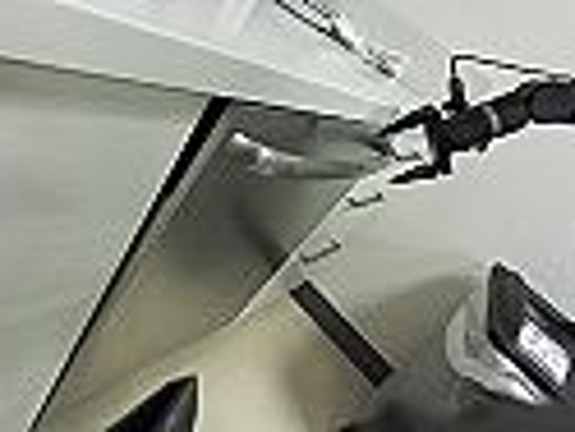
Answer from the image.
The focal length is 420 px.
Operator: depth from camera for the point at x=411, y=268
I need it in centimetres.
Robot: 145.7 centimetres, roughly.
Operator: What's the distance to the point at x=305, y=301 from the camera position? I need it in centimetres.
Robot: 165.5 centimetres from the camera.
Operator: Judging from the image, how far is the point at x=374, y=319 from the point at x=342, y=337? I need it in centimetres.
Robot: About 15.0 centimetres, straight-line.
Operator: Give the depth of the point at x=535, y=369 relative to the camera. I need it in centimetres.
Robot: Estimated at 82.9 centimetres.
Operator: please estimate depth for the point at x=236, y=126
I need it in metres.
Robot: About 0.456 metres from the camera.
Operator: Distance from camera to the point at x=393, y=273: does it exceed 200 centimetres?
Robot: No
